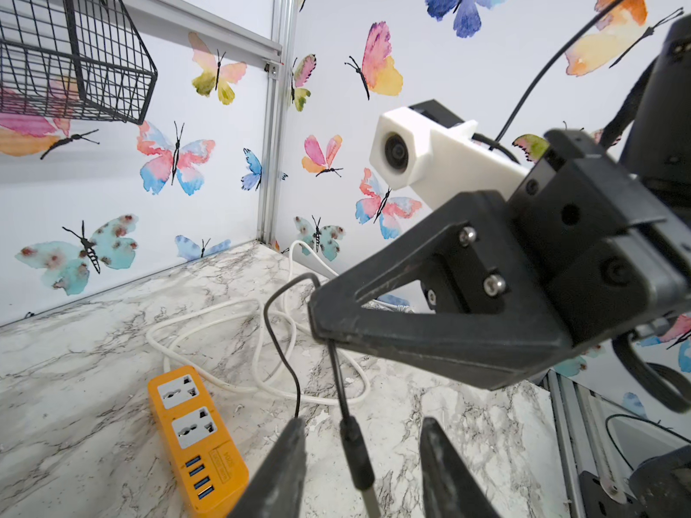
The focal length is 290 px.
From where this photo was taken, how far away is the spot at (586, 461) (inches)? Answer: approximately 15.8 inches
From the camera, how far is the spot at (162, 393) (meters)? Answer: approximately 0.326 meters
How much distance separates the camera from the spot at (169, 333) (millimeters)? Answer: approximately 440 millimeters
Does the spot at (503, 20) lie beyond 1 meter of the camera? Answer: no
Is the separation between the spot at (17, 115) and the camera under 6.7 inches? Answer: no
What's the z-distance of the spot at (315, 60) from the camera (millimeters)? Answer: approximately 601 millimeters
